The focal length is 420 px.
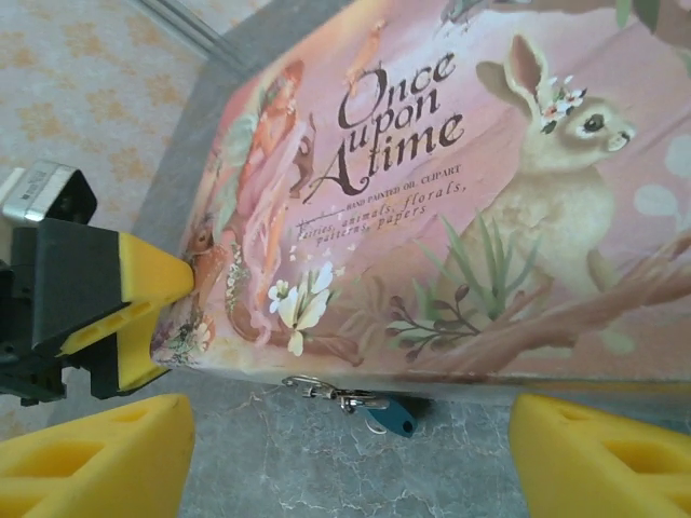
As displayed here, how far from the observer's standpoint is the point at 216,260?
20.5 centimetres

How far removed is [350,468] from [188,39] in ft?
2.46

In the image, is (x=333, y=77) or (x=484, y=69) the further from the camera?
(x=333, y=77)

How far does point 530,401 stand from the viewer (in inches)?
3.33

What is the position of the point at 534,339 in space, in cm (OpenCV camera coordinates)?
(3.9, 1.8, 8.9)

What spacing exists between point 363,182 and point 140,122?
2.199ft

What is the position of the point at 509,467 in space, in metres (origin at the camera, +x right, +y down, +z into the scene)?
(0.061, 0.082, 0.162)

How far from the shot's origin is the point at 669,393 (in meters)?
0.08

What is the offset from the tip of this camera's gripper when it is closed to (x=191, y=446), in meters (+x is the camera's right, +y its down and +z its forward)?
(-0.036, 0.008, 0.002)

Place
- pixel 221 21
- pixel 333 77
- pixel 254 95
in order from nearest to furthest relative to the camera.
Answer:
pixel 333 77, pixel 254 95, pixel 221 21

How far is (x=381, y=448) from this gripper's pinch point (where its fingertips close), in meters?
0.12

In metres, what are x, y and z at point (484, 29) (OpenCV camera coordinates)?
(0.043, -0.072, 0.134)

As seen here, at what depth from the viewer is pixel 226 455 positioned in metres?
0.28

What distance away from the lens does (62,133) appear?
61.7 centimetres

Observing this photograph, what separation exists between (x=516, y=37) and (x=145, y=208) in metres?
0.62

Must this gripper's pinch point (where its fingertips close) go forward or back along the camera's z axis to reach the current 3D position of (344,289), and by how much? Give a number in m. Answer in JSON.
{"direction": "forward", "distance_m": 0.042}

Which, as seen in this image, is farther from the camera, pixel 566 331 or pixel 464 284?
pixel 464 284

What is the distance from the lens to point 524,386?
91mm

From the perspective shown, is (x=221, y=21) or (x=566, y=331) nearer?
(x=566, y=331)

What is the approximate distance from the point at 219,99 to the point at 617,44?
1.809 feet

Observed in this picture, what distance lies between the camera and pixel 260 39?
0.55m

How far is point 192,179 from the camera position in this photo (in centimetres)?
52.9

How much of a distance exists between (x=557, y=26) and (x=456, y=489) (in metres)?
0.17

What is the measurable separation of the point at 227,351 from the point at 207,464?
172 millimetres

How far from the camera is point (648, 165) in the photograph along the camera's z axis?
85mm

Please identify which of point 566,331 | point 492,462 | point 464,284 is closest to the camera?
point 566,331

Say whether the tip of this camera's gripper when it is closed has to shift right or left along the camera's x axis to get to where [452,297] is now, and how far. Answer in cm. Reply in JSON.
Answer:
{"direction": "right", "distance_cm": 2.6}
